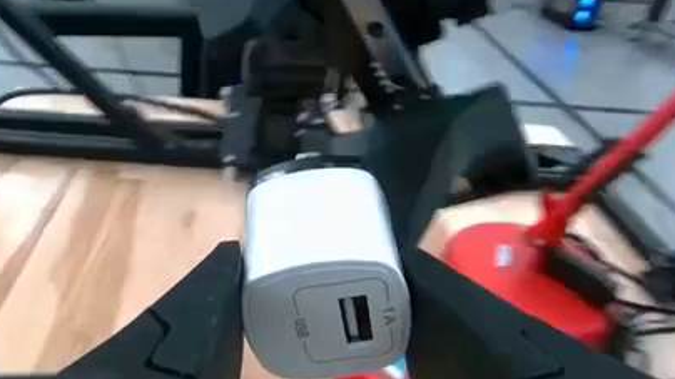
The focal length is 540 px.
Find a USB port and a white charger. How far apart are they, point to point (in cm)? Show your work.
USB port: at (355, 308), depth ≈ 8.8 cm
White charger: at (324, 296), depth ≈ 8.8 cm
Offset in the image plane ≈ 0.5 cm
Depth offset = 8.8 − 8.8 = 0.0 cm
Total distance = √(offset in the image plane² + depth offset²) = √(0.5² + 0.0²) = 0.5 cm
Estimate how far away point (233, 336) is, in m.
0.085
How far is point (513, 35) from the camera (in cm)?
416.4
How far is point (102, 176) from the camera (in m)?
0.582
